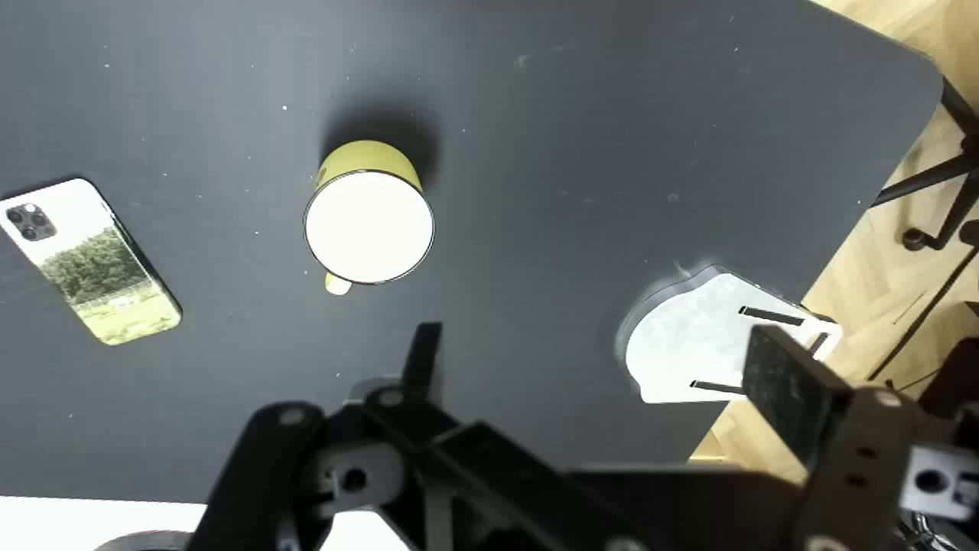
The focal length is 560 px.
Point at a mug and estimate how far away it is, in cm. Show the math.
Pixel: (369, 222)
Opposite edges: (339, 146), (389, 281)
Size in the image = √((389 - 339)² + (281 - 146)²) = 144 px
Physical size ≈ 11.5 cm
Depth = focal length × physical size / size in the image = 560 × 11.5 / 144 = 44.7 cm
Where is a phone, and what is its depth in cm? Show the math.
Pixel: (100, 260)
Opposite edges: (34, 191), (156, 333)
Size in the image = √((156 - 34)² + (333 - 191)²) = 187 px
Physical size ≈ 15.0 cm
Depth = focal length × physical size / size in the image = 560 × 15.0 / 187 = 44.9 cm
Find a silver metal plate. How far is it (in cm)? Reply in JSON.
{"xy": [681, 353], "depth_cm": 64.7}
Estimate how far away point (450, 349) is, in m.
0.606
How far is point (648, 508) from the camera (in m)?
0.087
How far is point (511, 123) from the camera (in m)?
0.485
